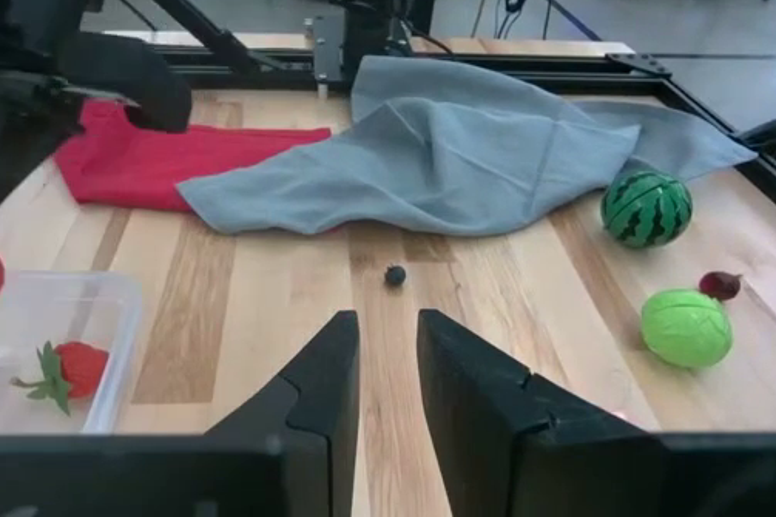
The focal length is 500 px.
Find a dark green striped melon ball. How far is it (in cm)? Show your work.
Pixel: (645, 207)
Edge pixels: (647, 172), (647, 246)
Span in pixels = 246 - 172 = 74 px
Physical span ≈ 5.7 cm
Depth = focal length * physical span / span in pixels = 500 * 5.7 / 74 = 38.5 cm
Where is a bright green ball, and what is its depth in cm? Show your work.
Pixel: (687, 334)
Edge pixels: (687, 290), (687, 366)
Span in pixels = 366 - 290 = 76 px
Physical span ≈ 4.7 cm
Depth = focal length * physical span / span in pixels = 500 * 4.7 / 76 = 30.9 cm
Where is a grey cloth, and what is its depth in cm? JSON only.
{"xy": [468, 152], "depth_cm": 45.2}
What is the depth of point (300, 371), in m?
0.076
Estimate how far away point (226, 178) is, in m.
0.429
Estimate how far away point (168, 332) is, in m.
0.326
